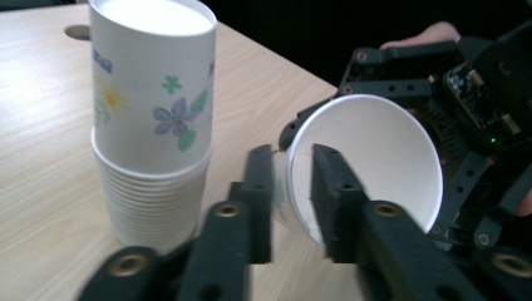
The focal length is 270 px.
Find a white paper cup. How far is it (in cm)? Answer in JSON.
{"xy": [153, 34], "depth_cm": 10.8}
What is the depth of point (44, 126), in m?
0.279
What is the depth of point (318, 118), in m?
0.115
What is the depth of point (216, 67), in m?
0.447
